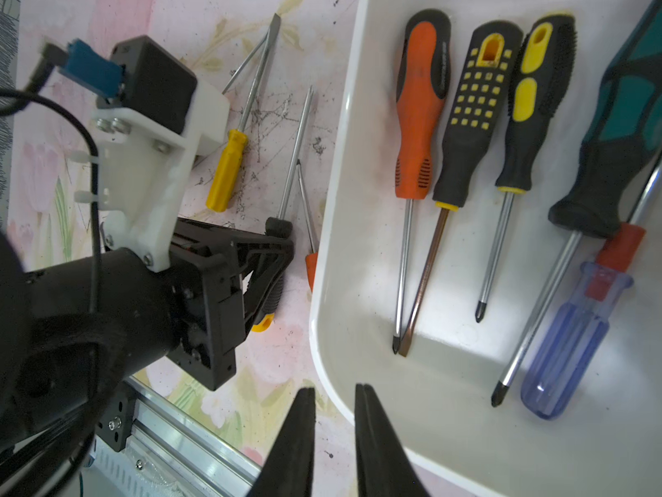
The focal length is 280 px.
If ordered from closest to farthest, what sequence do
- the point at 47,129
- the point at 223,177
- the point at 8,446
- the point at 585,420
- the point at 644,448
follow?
the point at 8,446
the point at 644,448
the point at 585,420
the point at 223,177
the point at 47,129

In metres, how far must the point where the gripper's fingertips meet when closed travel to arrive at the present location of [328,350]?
0.059

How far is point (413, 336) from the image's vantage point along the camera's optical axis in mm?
193

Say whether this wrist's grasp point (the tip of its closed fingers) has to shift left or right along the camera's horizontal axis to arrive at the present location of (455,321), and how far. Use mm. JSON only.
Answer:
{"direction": "right", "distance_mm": 80}

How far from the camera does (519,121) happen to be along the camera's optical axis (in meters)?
0.147

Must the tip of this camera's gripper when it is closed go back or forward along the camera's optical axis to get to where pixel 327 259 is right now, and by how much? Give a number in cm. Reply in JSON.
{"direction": "forward", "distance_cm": 5.1}

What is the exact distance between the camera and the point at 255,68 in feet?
0.794

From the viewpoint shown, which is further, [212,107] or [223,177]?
[223,177]

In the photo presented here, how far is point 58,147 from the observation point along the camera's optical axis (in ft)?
1.233

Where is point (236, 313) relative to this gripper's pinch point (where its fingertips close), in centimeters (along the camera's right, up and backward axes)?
(-5.0, 1.7, -4.9)

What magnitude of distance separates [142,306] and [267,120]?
0.563 ft

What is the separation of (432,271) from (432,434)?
0.087 metres

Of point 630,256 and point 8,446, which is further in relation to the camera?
point 630,256

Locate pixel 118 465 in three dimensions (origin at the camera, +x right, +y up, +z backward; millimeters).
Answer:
(-251, -240, -334)

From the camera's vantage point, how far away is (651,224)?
0.139 m

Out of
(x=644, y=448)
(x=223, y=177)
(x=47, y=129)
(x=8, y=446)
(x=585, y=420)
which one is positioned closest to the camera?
(x=8, y=446)

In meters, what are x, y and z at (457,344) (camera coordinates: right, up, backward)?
(0.082, -0.058, -0.182)

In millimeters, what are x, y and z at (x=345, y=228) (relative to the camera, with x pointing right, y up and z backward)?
(8, 11, -156)

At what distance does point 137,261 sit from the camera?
0.137 metres

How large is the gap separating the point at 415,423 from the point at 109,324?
150 millimetres

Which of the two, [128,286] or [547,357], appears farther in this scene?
[547,357]

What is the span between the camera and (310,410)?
0.082 meters

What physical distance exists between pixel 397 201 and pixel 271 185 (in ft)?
0.362

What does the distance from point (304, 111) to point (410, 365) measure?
0.638 ft

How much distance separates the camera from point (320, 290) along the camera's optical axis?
0.489 feet

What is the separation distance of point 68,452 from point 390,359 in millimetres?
163

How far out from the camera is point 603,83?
13.4cm
